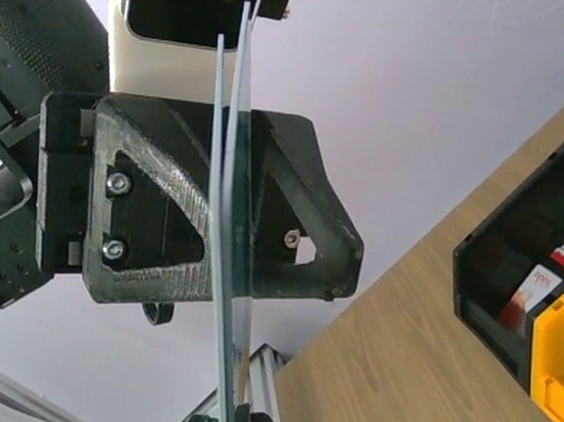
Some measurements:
[request] Report the depth difference of the point at (470,51) with respect to the point at (107,221). (in centimetres) Digits only.
[reply] 48.6
[request] Along the camera's optical axis, how much farther is the point at (186,359) than the point at (398,365) (centimetres)? Digits only.
[reply] 21.1
[request] Estimate how far from the lens the point at (382,416) is. (in centimetres) Digits only.
[reply] 53.4
[request] Length of the straight line joining the point at (107,221) and the point at (398,365) (centimetres)? Digits only.
[reply] 45.9
[request] Can you tell how far the point at (508,363) is from the camera (centimetres)? Digits only.
[reply] 42.3
[request] How much distance lies between the point at (186,359) and the point at (69,369), point to point (centimetres)? Digits only.
[reply] 16.7
[request] Less than 40 cm from the camera: is that where the point at (69,369) is? Return a boolean.
[reply] false
[request] How far do you reckon the point at (470,51) is from the point at (382,416) (centimetres)? Digits only.
[reply] 40.5
